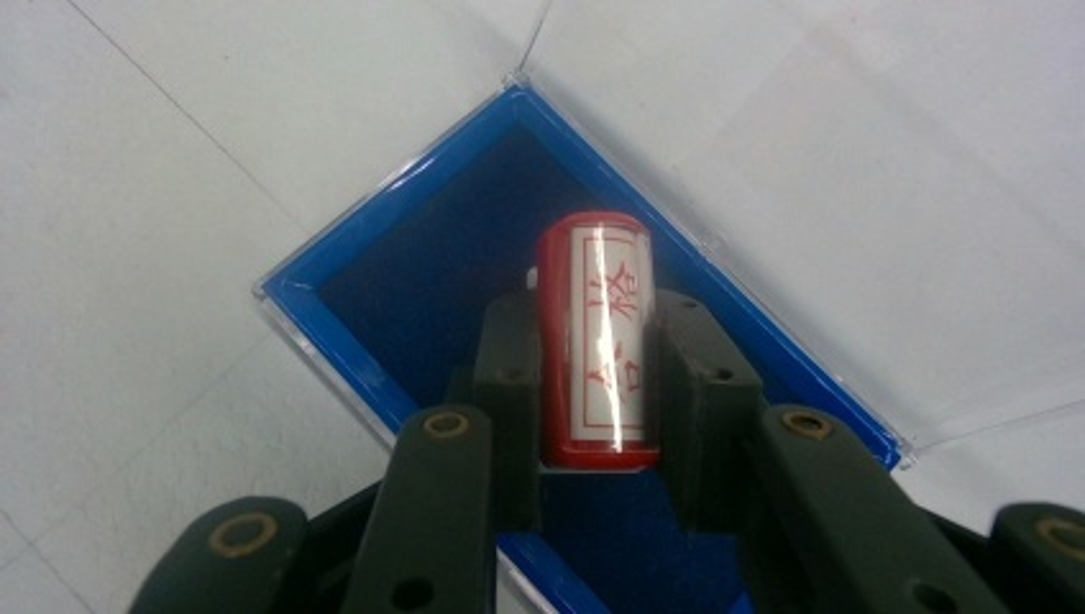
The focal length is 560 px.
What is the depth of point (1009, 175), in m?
0.176
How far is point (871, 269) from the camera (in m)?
0.163
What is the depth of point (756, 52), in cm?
17.6
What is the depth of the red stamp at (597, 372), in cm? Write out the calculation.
Physical span ≈ 4.4 cm
Opposite edges: (592, 210), (600, 469)
Apparent span = sqrt((600 - 592)^2 + (469 - 210)^2) = 259 px
Distance from the camera = focal length * physical span / apparent span = 560 * 4.4 / 259 = 9.5 cm
